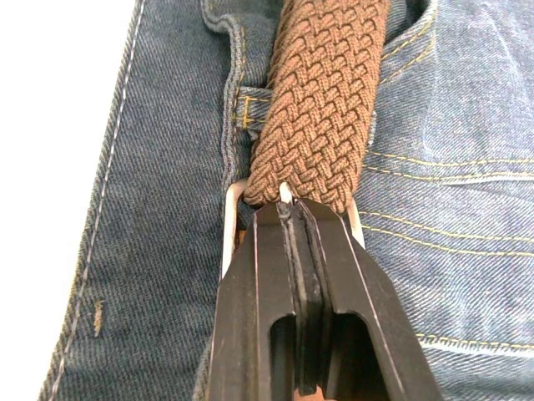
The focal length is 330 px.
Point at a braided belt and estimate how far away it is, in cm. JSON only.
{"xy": [321, 93], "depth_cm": 9.4}
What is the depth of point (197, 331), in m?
0.09
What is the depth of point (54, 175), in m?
0.10
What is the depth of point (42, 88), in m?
0.10
